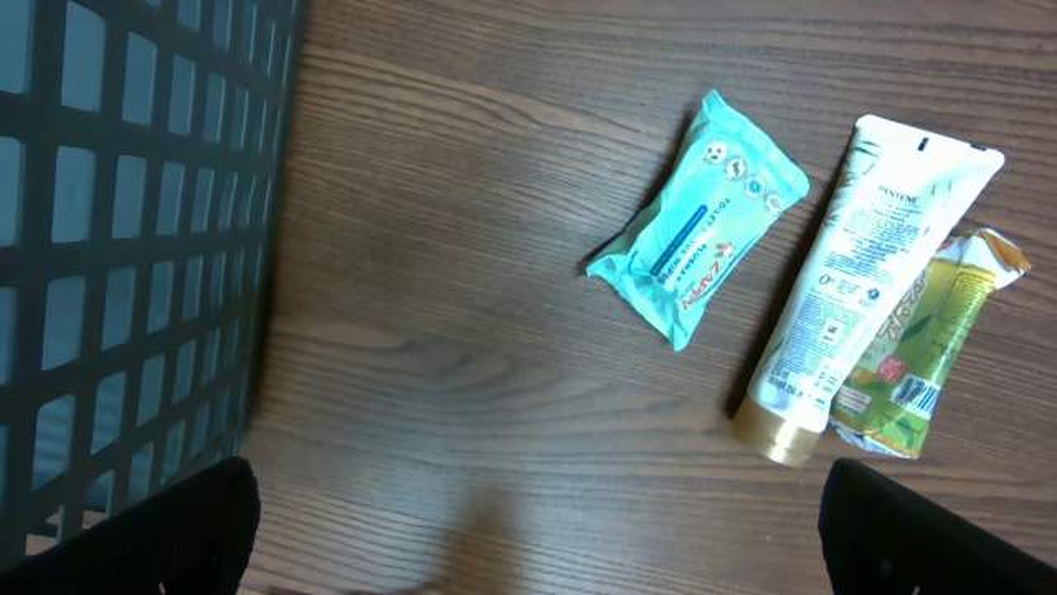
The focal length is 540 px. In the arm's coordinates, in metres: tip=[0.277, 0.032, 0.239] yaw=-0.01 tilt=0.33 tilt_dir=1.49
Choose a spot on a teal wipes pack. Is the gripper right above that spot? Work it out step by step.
Teal wipes pack: pixel (735, 184)
Going straight down, the gripper lands at: (520, 302)
Gap right in the image ~ 0.122 m
Gap up in the image ~ 0.072 m
Image right, in the arm's axes = (cos(yaw), sin(yaw)) = (cos(-0.01), sin(-0.01)) = (1.000, -0.010)
Image up, in the arm's axes = (-sin(yaw), cos(yaw)) = (0.010, 1.000)
Move = gap right * image right + gap up * image up = 0.122 * (1.000, -0.010) + 0.072 * (0.010, 1.000) = (0.123, 0.071) m
New position = tip + move = (0.277, 0.032) + (0.123, 0.071) = (0.400, 0.103) m
Distance to move = sqrt(0.123**2 + 0.071**2) = 0.142 m
Lined up (within 0.02 m)? 0.142 >= 0.02, so no
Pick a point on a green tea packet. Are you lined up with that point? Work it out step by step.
Green tea packet: pixel (886, 399)
Going straight down, the gripper lands at: (520, 302)
Gap right in the image ~ 0.208 m
Gap up in the image ~ -0.048 m
Image right, in the arm's axes = (cos(yaw), sin(yaw)) = (cos(-0.01), sin(-0.01)) = (1.000, -0.010)
Image up, in the arm's axes = (-sin(yaw), cos(yaw)) = (0.010, 1.000)
Move = gap right * image right + gap up * image up = 0.208 * (1.000, -0.010) + (-0.048) * (0.010, 1.000) = (0.208, -0.050) m
New position = tip + move = (0.277, 0.032) + (0.208, -0.050) = (0.485, -0.018) m
Distance to move = sqrt(0.208**2 + (-0.050)**2) = 0.214 m
Lined up (within 0.02 m)? 0.214 >= 0.02, so no
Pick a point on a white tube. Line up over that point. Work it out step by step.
White tube: pixel (915, 174)
Going straight down, the gripper lands at: (520, 302)
Gap right in the image ~ 0.229 m
Gap up in the image ~ 0.080 m
Image right, in the arm's axes = (cos(yaw), sin(yaw)) = (cos(-0.01), sin(-0.01)) = (1.000, -0.010)
Image up, in the arm's axes = (-sin(yaw), cos(yaw)) = (0.010, 1.000)
Move = gap right * image right + gap up * image up = 0.229 * (1.000, -0.010) + 0.080 * (0.010, 1.000) = (0.230, 0.078) m
New position = tip + move = (0.277, 0.032) + (0.230, 0.078) = (0.507, 0.110) m
Distance to move = sqrt(0.230**2 + 0.078**2) = 0.243 m
Lined up before moving (within 0.02 m)? 0.243 >= 0.02, so no
